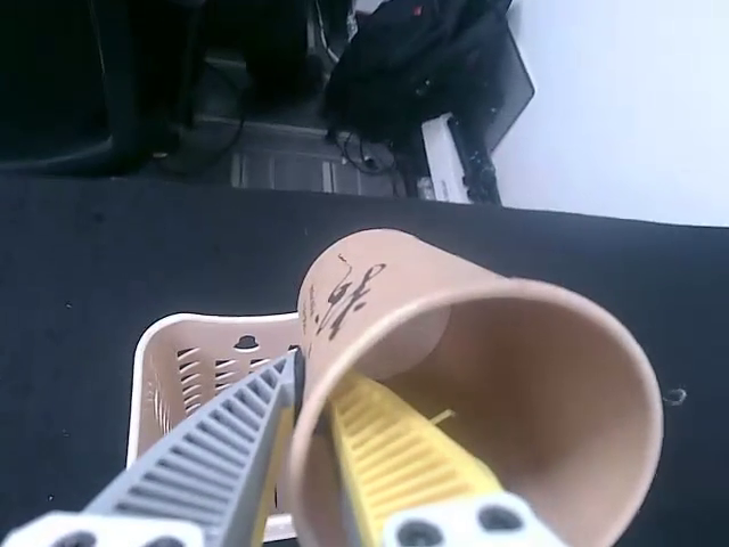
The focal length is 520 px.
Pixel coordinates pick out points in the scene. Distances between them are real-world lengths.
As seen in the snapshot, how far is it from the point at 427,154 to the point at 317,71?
36.9 centimetres

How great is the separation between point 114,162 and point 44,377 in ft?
1.59

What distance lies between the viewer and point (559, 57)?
2.943ft

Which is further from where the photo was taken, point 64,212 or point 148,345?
point 64,212

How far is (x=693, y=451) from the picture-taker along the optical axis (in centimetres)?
39.8

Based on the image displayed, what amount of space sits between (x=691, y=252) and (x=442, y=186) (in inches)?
29.69

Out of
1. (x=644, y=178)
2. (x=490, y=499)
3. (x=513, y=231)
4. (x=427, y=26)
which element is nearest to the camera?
(x=490, y=499)

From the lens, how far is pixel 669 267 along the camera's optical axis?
1.574 feet

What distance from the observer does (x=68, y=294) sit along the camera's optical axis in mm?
348

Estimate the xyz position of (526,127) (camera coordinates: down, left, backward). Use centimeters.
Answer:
(-27.0, -33.8, -100.4)

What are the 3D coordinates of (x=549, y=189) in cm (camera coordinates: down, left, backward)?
(-14.4, -36.8, -96.8)

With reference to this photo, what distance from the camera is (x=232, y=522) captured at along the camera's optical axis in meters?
0.08

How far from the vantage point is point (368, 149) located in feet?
4.34

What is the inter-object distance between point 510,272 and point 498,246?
2.6 centimetres

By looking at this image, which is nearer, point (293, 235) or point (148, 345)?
point (148, 345)

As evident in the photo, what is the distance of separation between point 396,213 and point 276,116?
3.124 feet

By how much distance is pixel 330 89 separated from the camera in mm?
1298

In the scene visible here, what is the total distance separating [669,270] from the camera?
478 mm

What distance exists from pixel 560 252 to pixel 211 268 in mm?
299

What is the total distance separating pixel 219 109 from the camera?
4.180 feet

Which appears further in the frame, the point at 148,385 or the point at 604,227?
the point at 604,227

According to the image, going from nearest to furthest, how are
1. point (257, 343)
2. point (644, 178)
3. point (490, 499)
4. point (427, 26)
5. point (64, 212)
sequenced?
1. point (490, 499)
2. point (257, 343)
3. point (64, 212)
4. point (644, 178)
5. point (427, 26)

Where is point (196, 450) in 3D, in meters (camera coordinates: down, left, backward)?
(0.031, 0.026, -0.088)
